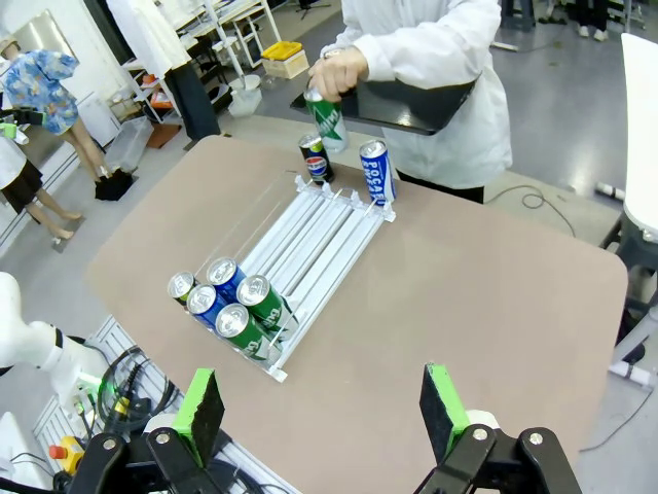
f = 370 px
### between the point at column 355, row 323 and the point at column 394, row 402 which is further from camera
The point at column 355, row 323.

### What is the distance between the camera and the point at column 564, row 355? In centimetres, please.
47.8 centimeters.

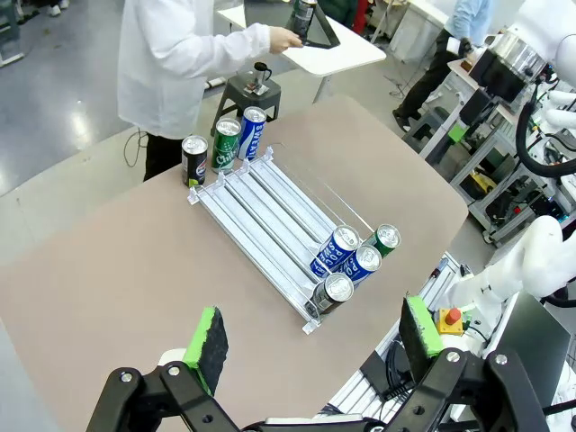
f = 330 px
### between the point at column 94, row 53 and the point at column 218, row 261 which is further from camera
The point at column 94, row 53.

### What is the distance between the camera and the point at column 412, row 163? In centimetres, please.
98.3 centimeters.

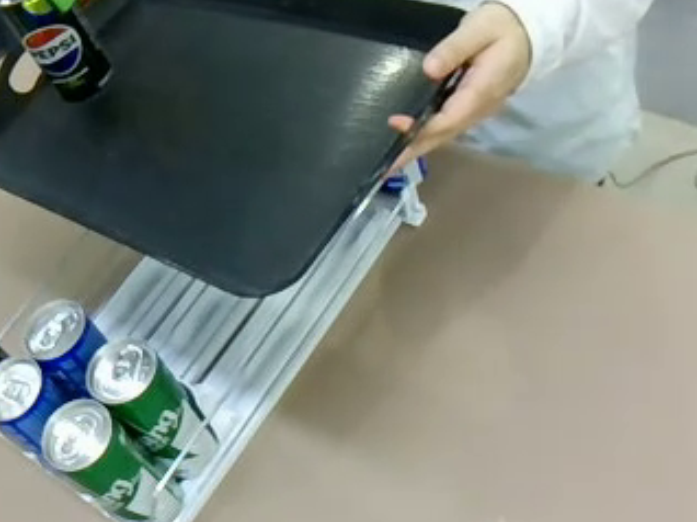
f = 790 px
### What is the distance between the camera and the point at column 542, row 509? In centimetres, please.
54.2 centimeters.

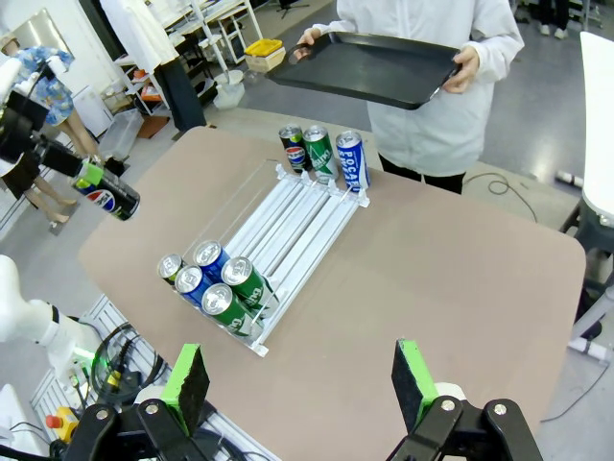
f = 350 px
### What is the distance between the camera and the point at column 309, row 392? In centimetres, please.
52.8 centimeters.

